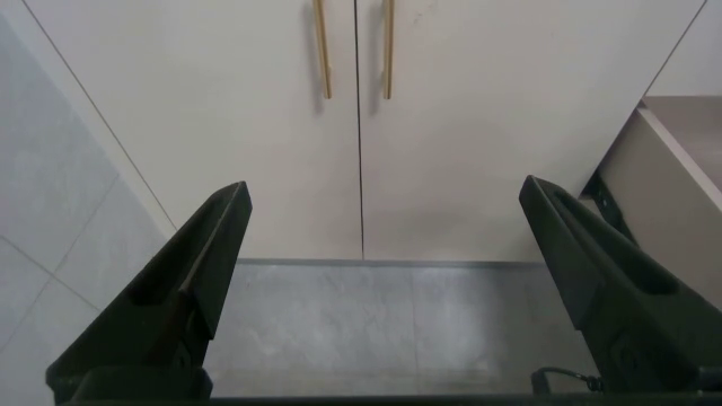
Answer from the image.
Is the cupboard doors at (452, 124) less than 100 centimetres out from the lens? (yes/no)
Yes.
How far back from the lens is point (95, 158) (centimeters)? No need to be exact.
57
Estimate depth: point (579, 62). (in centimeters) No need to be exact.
46
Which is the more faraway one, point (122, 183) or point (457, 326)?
point (457, 326)
